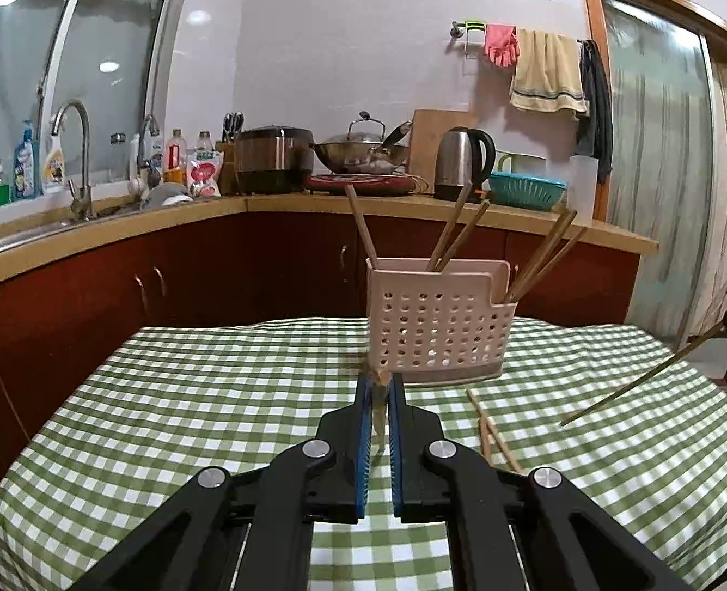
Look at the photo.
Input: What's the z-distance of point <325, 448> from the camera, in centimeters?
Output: ~7.5 cm.
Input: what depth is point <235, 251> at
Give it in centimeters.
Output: ~91.6 cm.
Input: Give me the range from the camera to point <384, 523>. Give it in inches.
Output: ~8.4 in.
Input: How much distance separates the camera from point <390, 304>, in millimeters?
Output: ~362 mm.
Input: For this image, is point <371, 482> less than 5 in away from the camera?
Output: No.
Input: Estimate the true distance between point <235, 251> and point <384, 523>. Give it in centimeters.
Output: ~85.5 cm.
